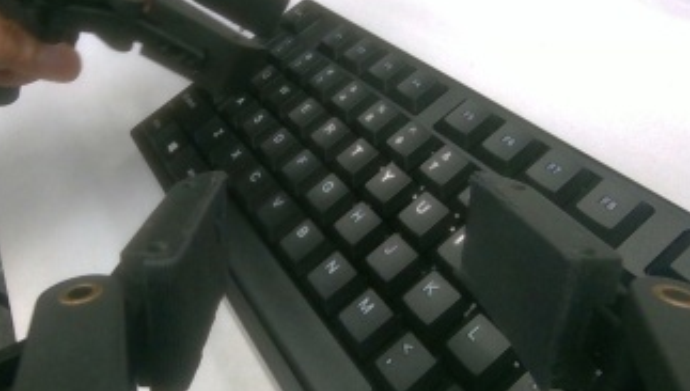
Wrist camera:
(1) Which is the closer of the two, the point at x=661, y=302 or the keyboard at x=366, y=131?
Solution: the point at x=661, y=302
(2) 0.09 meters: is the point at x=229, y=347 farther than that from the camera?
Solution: yep
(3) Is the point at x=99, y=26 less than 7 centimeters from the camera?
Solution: nope
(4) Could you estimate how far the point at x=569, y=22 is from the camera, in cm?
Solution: ~22.9 centimeters
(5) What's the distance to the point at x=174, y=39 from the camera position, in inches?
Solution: ~6.1 inches
